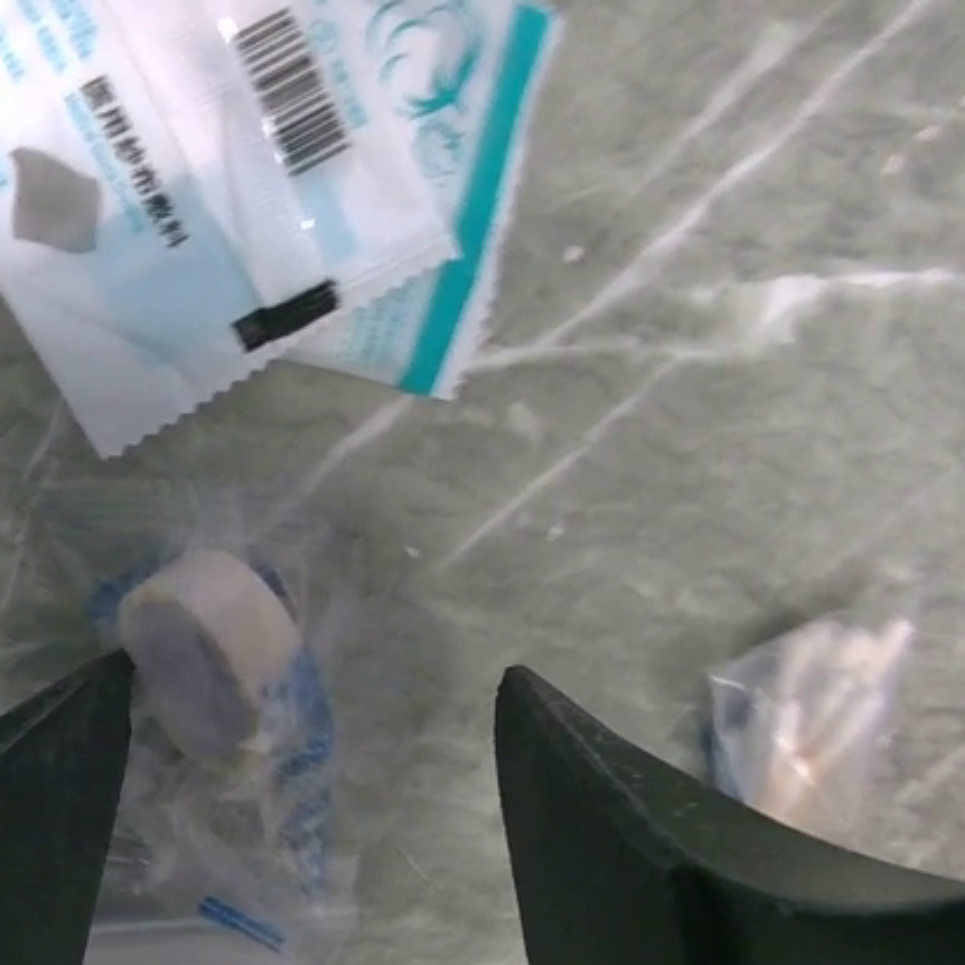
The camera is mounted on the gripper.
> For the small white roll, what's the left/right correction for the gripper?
14 millimetres left
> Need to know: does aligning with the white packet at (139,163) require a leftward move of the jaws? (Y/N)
Y
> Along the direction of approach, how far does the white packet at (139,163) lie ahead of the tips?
About 37 millimetres
